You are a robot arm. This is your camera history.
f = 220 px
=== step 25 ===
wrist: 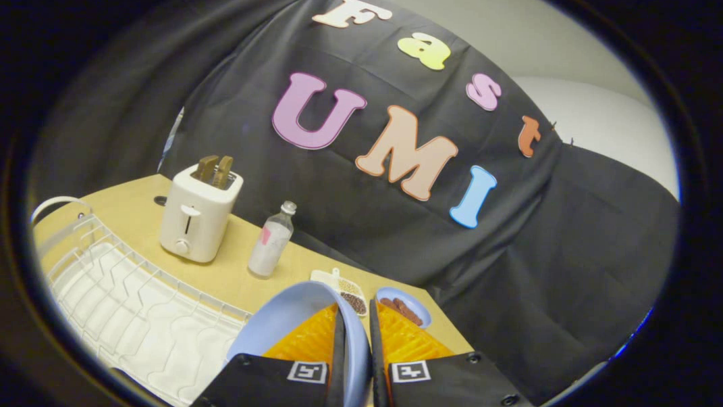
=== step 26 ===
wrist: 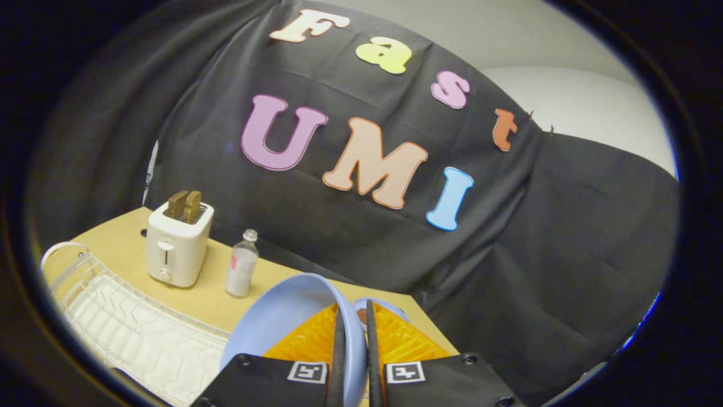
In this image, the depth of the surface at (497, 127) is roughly 100.5cm.
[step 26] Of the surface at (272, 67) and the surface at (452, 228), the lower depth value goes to the surface at (272, 67).
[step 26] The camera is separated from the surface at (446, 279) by 99.3cm.
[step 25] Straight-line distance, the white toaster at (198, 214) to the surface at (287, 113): 59.4cm.
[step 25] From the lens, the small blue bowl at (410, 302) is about 63.2cm away.
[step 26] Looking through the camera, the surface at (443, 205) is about 94.9cm away.
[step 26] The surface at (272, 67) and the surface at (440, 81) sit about 79.3cm from each other.
